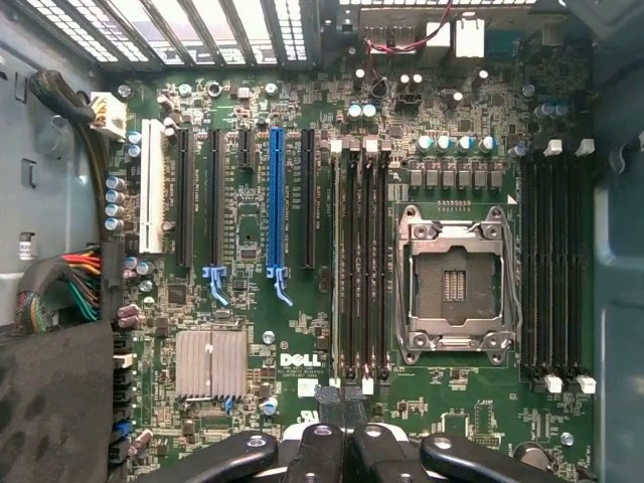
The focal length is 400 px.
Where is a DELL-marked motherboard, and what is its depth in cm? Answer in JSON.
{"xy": [299, 358], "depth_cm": 26.2}
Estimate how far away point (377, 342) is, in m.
0.26
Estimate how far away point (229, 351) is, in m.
0.25
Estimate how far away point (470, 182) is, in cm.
26.1
